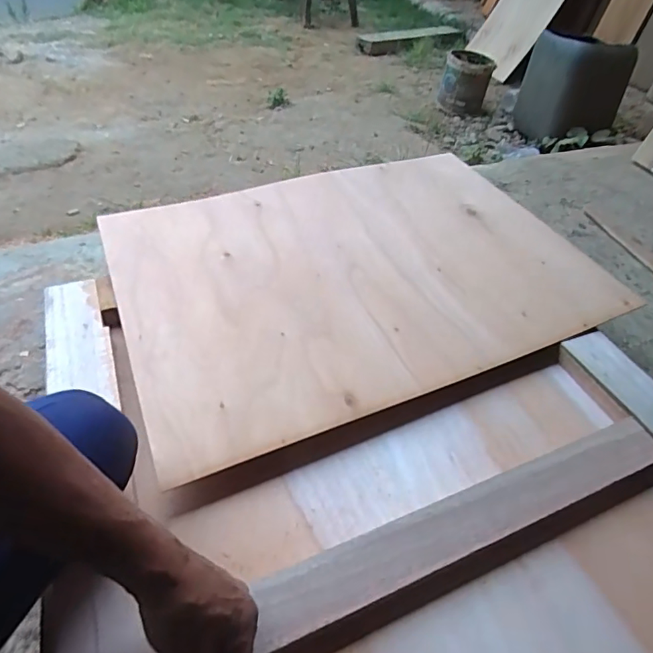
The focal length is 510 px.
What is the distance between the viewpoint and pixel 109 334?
2.359ft

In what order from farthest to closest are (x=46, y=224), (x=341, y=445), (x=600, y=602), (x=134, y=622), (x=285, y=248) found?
(x=46, y=224)
(x=285, y=248)
(x=341, y=445)
(x=600, y=602)
(x=134, y=622)

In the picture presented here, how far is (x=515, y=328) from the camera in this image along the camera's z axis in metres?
0.745

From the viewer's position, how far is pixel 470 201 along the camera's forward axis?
3.156ft

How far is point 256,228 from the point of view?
2.842 ft

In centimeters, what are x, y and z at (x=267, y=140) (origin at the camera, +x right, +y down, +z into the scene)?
(-18.5, -58.9, 158.9)

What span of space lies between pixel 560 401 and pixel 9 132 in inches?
71.39

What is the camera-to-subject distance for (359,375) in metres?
0.665

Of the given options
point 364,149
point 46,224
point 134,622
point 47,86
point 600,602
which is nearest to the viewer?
point 134,622

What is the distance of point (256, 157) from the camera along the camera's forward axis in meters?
1.515

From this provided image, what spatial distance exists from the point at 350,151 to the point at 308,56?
117.9cm

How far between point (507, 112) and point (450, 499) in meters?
1.782

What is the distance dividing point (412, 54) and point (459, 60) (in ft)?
1.964

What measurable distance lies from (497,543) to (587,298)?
433 mm

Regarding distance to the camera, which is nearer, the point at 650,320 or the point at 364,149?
the point at 650,320

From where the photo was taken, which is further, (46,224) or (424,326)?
(46,224)

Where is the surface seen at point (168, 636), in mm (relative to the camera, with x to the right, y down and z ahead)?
(-115, 227, 391)

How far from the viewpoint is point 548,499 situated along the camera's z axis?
54.9 cm

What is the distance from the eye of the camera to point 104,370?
2.179 ft

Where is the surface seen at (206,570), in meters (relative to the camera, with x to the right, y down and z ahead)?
(-0.093, 0.190, 0.412)

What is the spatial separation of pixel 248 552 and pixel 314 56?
2.439 m

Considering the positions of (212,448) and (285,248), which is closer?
(212,448)

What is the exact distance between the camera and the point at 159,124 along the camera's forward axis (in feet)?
5.613
